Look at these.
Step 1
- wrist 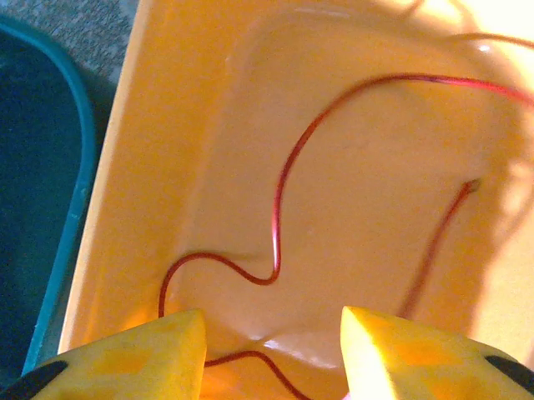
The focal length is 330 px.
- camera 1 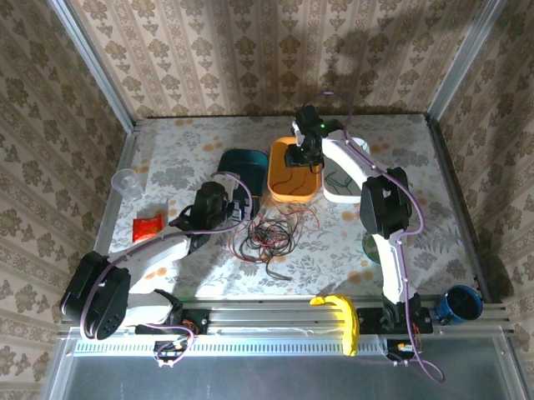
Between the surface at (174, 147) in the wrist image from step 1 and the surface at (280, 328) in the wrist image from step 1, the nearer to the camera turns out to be the surface at (174, 147) in the wrist image from step 1.
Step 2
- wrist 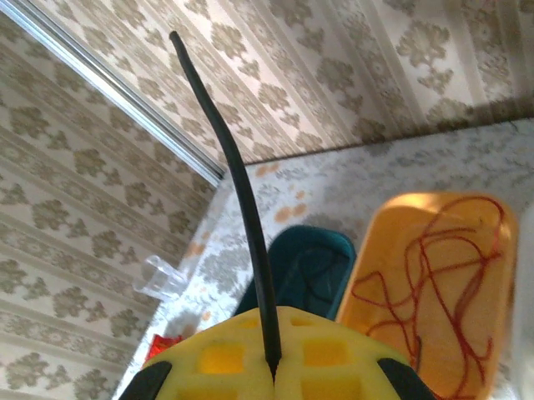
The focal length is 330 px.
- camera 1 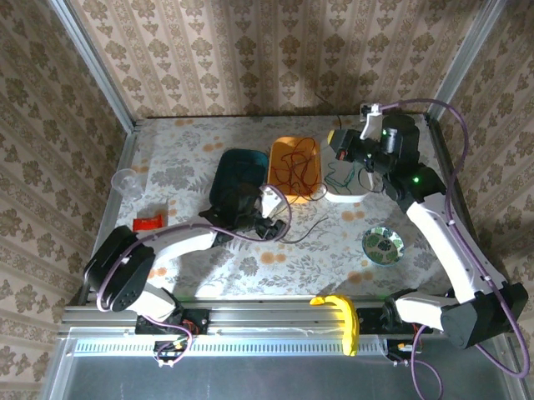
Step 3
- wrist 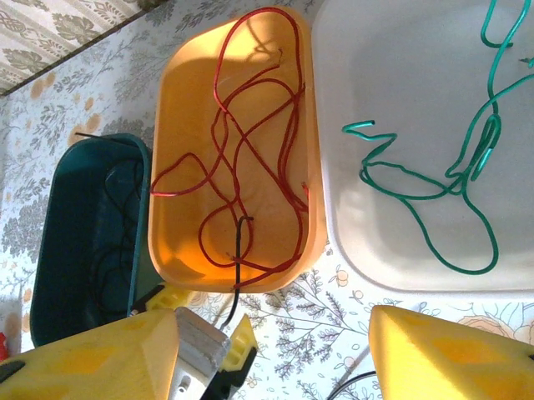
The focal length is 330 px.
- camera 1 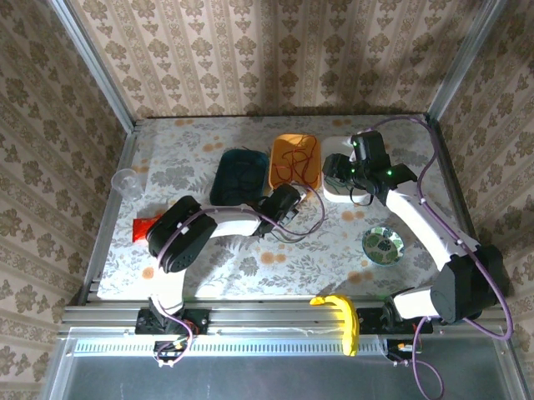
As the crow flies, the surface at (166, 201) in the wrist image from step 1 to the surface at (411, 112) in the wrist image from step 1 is 5 inches.
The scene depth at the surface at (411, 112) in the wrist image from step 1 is 6 inches.
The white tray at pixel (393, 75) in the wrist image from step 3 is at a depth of 11 inches.
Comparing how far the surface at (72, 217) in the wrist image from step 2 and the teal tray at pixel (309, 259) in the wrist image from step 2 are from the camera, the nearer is the teal tray at pixel (309, 259) in the wrist image from step 2.
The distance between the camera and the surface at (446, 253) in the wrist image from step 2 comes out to 17 inches.
